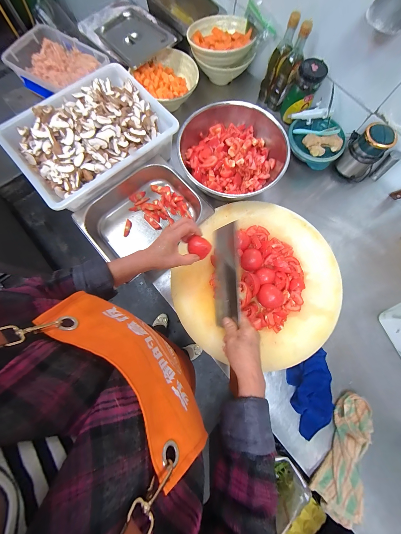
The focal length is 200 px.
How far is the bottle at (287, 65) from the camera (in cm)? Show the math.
Opposite edges: (312, 21), (267, 107)
Actual size ≈ 31.9 cm
Size in pixels = √((312 - 267)² + (107 - 21)²) = 97 px
Depth = focal length · actual size / size in pixels = 200 · 31.9 / 97 = 65.8 cm
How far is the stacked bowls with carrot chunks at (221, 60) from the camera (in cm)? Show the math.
Opposite edges: (219, 14), (219, 85)
Actual size ≈ 25.7 cm
Size in pixels = 85 - 14 = 71 px
Depth = focal length · actual size / size in pixels = 200 · 25.7 / 71 = 72.4 cm
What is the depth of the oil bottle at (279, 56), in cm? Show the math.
Opposite edges: (300, 12), (257, 102)
Actual size ≈ 33.4 cm
Size in pixels = √((300 - 257)² + (102 - 12)²) = 100 px
Depth = focal length · actual size / size in pixels = 200 · 33.4 / 100 = 66.8 cm
